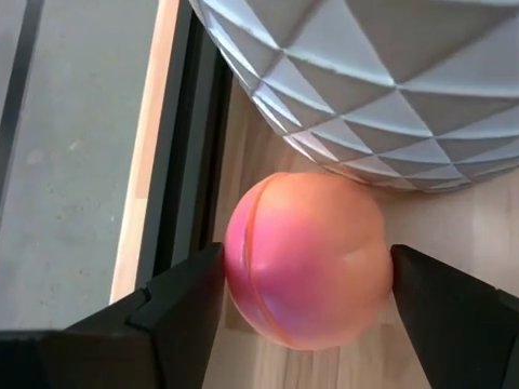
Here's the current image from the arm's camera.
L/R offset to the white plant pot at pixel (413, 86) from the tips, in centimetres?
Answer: right 1.1 cm
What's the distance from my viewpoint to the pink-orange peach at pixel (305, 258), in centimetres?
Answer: 9.3 cm
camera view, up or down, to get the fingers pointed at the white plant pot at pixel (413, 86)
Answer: up
